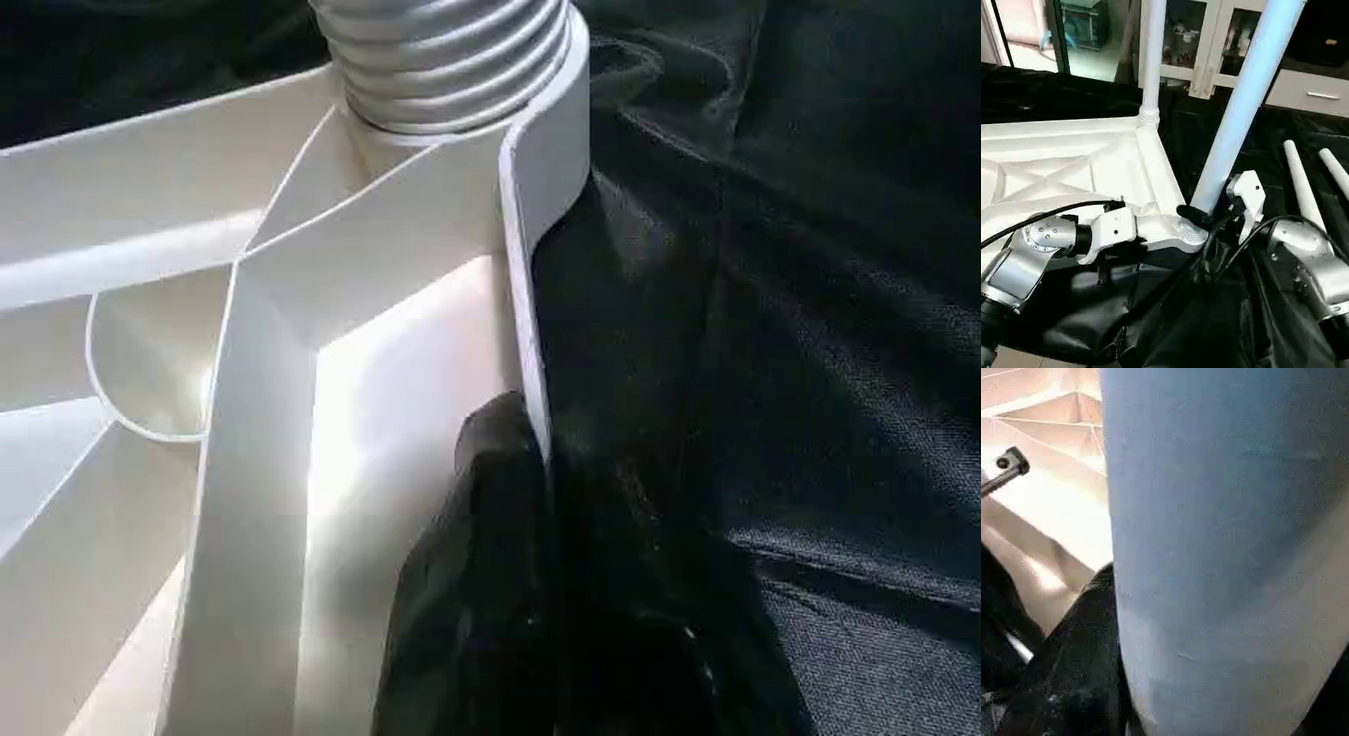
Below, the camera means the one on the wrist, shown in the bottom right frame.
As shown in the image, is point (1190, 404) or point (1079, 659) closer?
point (1190, 404)

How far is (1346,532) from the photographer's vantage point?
0.157 feet

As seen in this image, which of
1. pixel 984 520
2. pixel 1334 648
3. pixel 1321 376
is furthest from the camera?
pixel 984 520

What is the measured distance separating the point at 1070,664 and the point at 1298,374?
0.055m

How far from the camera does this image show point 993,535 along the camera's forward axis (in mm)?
315

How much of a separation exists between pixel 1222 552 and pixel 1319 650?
0.026m

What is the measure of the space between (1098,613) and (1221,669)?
28 millimetres

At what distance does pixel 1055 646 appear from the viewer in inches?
2.69

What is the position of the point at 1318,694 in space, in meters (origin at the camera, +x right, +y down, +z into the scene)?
(0.030, 0.028, 0.072)

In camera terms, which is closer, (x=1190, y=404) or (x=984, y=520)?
(x=1190, y=404)

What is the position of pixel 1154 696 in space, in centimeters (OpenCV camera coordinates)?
(-0.2, 2.6, 6.9)

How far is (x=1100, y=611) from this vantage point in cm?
7.5

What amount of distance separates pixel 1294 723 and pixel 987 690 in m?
0.157

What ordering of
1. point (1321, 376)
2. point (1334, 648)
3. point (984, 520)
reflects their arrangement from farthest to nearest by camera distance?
1. point (984, 520)
2. point (1334, 648)
3. point (1321, 376)

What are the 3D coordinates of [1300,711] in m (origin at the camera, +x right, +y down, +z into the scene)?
(0.026, 0.031, 0.071)

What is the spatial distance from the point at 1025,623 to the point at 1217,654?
16.8cm

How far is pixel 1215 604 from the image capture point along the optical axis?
5.4 cm

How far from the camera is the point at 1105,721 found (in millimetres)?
63

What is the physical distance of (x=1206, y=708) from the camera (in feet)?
0.215

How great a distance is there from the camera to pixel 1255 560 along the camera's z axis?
0.163 feet

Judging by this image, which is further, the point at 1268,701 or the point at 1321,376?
the point at 1268,701

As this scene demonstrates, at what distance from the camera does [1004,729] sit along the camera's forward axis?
0.056 metres
